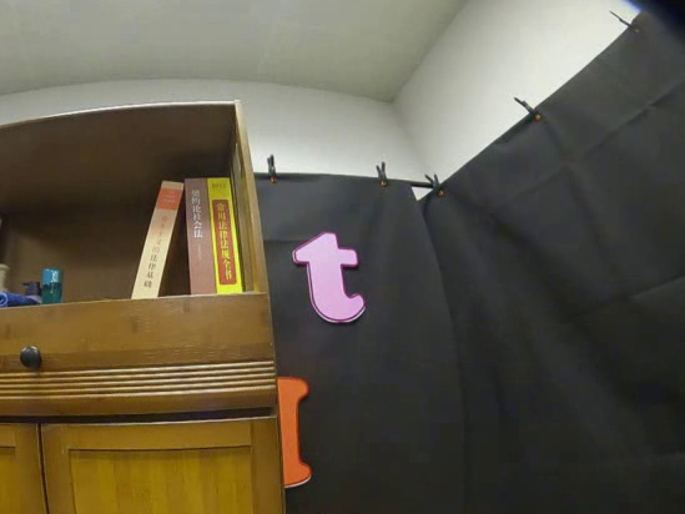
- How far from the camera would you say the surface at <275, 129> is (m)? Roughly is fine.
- 2.28 metres.
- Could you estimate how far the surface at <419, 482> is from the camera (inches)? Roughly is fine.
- 39 inches.
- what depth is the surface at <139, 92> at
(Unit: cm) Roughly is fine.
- 205 centimetres.
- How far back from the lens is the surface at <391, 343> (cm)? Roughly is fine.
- 116 centimetres.
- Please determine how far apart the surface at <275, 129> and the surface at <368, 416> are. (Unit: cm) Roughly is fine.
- 190 centimetres.
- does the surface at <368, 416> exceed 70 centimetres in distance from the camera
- Yes.
